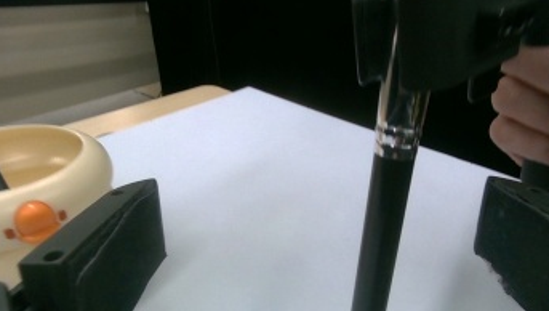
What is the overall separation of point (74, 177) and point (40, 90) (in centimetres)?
149.1

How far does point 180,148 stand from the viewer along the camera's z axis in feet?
1.377

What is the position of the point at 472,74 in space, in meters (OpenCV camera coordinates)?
(0.049, -0.020, 0.085)

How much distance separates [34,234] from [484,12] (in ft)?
0.672

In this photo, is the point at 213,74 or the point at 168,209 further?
the point at 213,74

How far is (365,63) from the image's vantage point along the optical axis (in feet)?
0.315

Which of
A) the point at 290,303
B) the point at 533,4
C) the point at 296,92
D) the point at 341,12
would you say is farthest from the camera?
the point at 296,92

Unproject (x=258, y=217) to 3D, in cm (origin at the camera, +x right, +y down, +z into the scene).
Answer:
(-1.4, 5.7, 31.8)

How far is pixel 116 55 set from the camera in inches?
63.38

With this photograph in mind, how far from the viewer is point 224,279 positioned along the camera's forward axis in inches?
10.02

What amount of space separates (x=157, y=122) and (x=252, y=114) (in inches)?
5.23

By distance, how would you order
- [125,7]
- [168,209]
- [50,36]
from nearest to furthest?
[168,209] → [50,36] → [125,7]

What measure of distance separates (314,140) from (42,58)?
136.8 centimetres

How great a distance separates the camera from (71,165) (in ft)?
0.639

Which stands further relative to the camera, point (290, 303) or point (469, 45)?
point (290, 303)

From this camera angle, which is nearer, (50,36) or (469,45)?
(469,45)

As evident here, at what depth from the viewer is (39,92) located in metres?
1.406

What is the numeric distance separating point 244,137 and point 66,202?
28.5 centimetres

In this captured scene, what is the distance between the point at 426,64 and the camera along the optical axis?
7.9cm

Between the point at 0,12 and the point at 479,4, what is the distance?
159.0 centimetres

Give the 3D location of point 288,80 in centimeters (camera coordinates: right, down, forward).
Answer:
(5.2, -25.8, 122.2)

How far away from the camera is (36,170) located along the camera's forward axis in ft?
0.767

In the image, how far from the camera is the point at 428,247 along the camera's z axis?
0.970 feet
